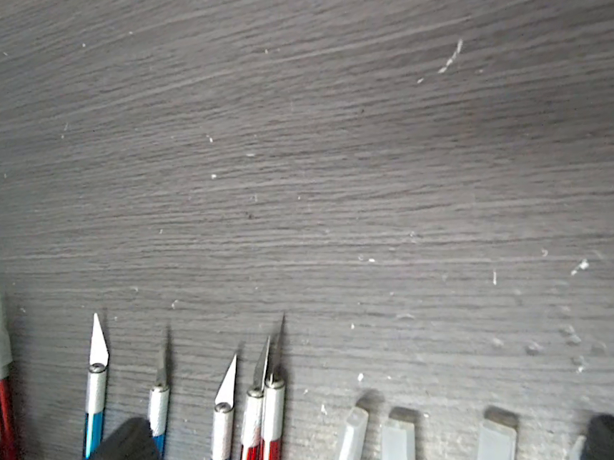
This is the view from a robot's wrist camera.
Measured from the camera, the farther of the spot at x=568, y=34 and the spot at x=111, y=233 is the spot at x=111, y=233.
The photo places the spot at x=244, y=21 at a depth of 0.193 m.
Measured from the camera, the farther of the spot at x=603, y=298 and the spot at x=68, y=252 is the spot at x=68, y=252.
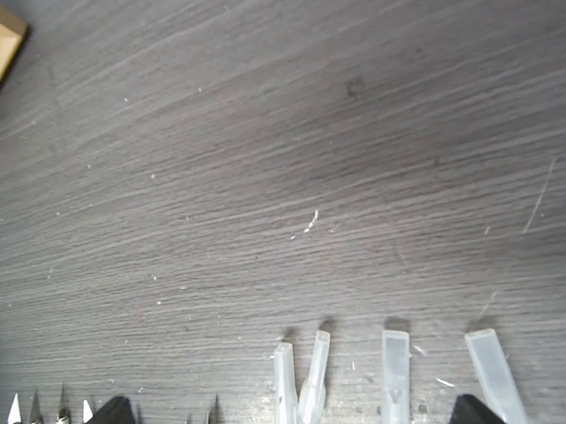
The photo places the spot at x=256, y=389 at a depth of 0.183 m.
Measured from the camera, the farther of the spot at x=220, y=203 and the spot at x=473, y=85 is the spot at x=220, y=203.
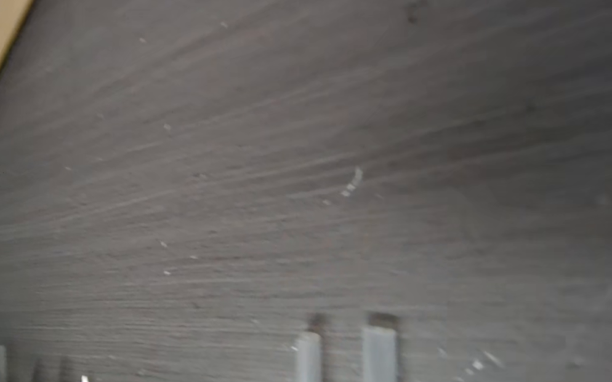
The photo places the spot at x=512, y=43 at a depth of 0.144 m.
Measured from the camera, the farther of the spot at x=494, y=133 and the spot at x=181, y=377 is the spot at x=181, y=377.
